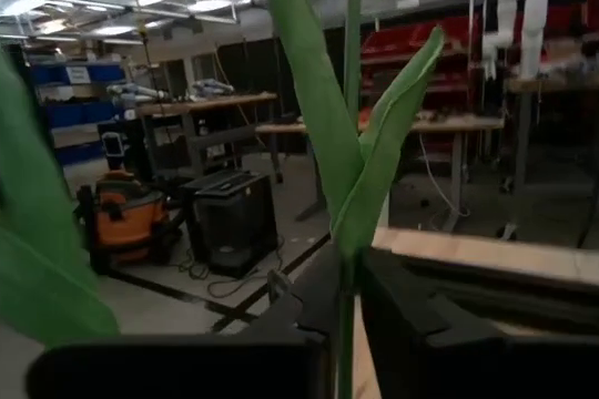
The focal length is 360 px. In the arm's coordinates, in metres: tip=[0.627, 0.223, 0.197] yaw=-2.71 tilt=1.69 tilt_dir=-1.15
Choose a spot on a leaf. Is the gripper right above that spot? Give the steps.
Leaf: pixel (21, 288)
Spot straight below the gripper: (356, 265)
Offset right in the picture ≈ -0.076 m
Offset up in the picture ≈ -0.030 m
Picture right, in the arm's axes = (cos(yaw), sin(yaw)) = (cos(-2.71), sin(-2.71)) = (-0.908, -0.418)
Picture up, in the arm's axes = (-sin(yaw), cos(yaw)) = (0.418, -0.908)
Move = offset right · picture right + offset up · picture up = -0.076 · (-0.908, -0.418) + (-0.030) · (0.418, -0.908) = (0.056, 0.059) m
New position = tip + move = (0.627, 0.223) + (0.056, 0.059) = (0.683, 0.282) m
Length of the move = √(0.056² + 0.059²) = 0.081 m
Lined up (within 0.02 m)? 0.081 ≥ 0.02, so no
